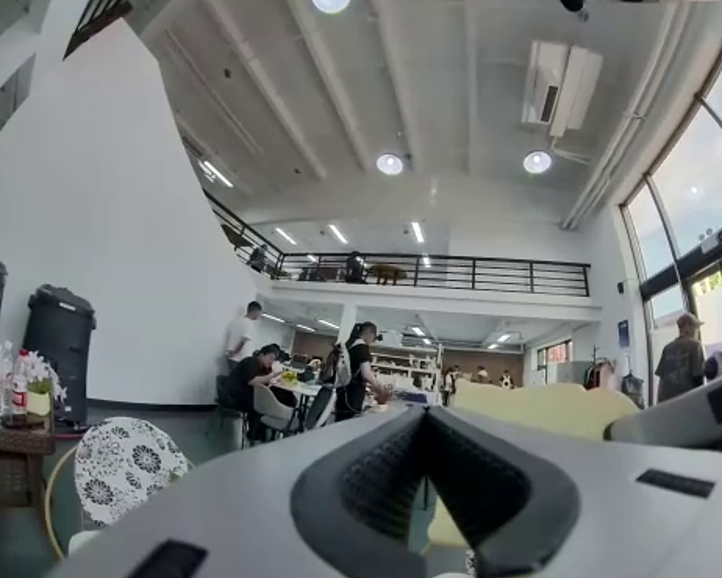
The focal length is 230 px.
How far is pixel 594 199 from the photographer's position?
2.946m

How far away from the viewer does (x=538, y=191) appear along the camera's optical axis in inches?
172.83

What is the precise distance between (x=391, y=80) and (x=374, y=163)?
95.50 inches

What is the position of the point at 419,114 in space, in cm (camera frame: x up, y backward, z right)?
(371.8, -424.3, 106.9)

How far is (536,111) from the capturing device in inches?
91.30

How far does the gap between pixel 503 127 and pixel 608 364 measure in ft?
15.875

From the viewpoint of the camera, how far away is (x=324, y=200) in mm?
6648

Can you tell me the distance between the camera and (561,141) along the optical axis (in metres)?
3.095

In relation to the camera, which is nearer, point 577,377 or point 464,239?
point 577,377

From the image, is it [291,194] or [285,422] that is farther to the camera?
[291,194]

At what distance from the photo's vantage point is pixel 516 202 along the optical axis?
4564mm

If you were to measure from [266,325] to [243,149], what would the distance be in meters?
5.760

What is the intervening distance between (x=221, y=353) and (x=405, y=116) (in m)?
5.391

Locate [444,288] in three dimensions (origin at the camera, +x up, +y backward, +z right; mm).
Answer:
(19, -4494, 1658)

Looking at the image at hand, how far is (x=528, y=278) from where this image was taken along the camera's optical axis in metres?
4.094

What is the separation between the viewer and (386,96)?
4143mm

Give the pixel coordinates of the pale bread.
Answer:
(539, 406)

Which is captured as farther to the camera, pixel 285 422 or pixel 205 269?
pixel 205 269
